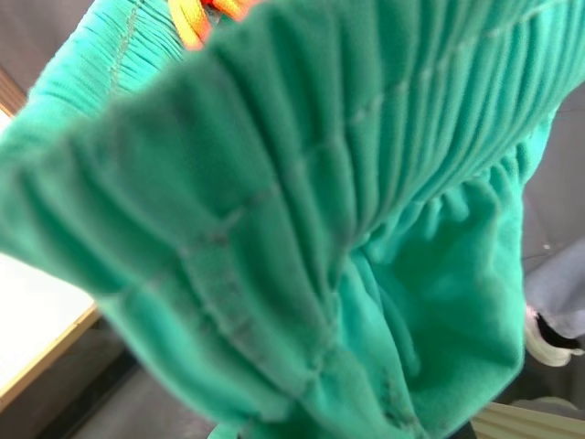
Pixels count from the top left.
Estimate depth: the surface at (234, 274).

around 9.3 centimetres

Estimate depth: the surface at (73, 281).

around 11.0 centimetres

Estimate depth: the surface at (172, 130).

around 8.2 centimetres

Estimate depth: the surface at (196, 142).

around 8.7 centimetres

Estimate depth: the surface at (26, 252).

around 10.6 centimetres

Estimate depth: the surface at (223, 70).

around 8.8 centimetres

